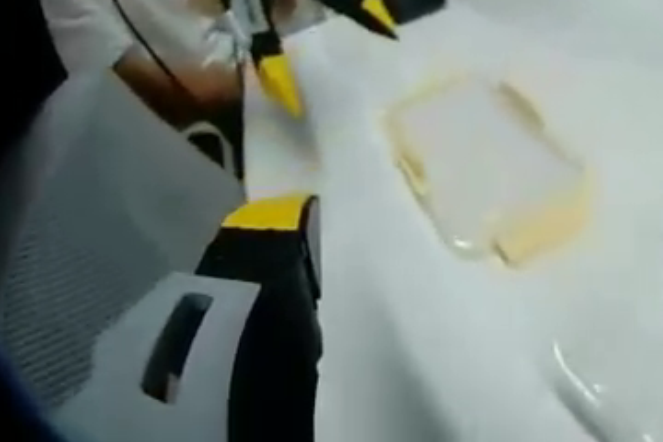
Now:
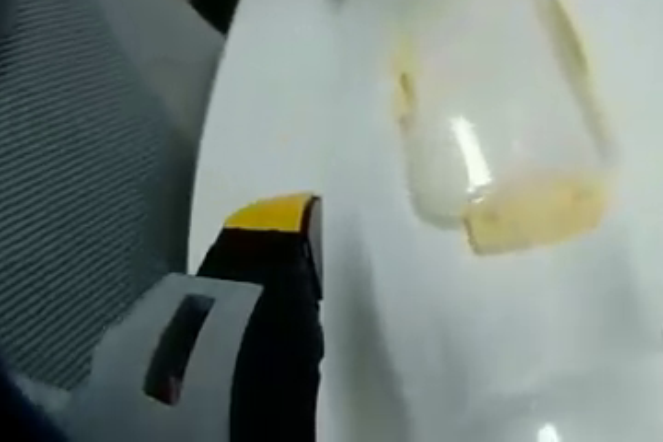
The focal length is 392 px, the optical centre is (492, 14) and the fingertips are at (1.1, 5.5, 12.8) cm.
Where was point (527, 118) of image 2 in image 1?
[513, 172]
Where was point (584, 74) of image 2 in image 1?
[543, 126]
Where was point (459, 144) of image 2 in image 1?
[469, 200]
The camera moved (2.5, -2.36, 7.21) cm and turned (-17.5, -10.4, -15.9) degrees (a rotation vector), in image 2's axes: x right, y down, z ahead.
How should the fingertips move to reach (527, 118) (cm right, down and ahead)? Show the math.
Same point in image 1: (513, 172)
Lens distortion: too large to triangulate
Estimated depth: about 21.1 cm
Right of the camera: about 2.0 cm
Down from the camera: about 5.8 cm
From the fingertips = (right, down, depth) - fingertips = (2.0, 5.8, 21.1) - (1.1, 5.5, 12.8) = (0.9, 0.3, 8.3) cm
Between the fingers? no
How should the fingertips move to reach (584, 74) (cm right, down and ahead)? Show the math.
Same point in image 1: (543, 126)
Lens distortion: too large to triangulate
Estimated depth: about 23.4 cm
Right of the camera: about 5.7 cm
Down from the camera: about 3.7 cm
From the fingertips = (right, down, depth) - fingertips = (5.7, 3.7, 23.4) - (1.1, 5.5, 12.8) = (4.6, -1.8, 10.6) cm
Between the fingers? no
